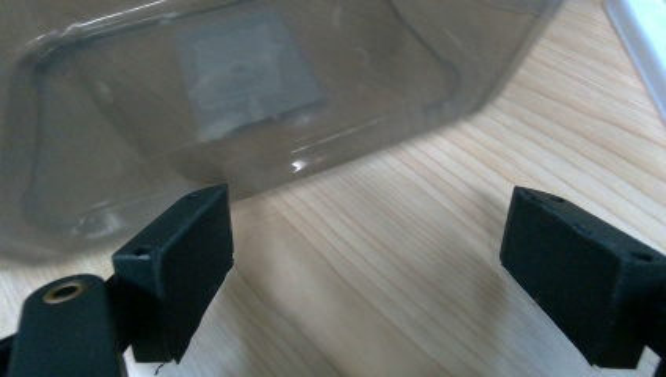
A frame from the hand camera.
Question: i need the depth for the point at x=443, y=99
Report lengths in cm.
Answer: 14.1 cm

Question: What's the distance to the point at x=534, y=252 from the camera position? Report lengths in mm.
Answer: 78 mm

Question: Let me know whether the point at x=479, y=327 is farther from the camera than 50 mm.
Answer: yes

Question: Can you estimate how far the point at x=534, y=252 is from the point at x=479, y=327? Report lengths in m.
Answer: 0.031 m

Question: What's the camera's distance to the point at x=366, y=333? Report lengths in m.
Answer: 0.096 m

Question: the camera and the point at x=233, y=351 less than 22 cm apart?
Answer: yes

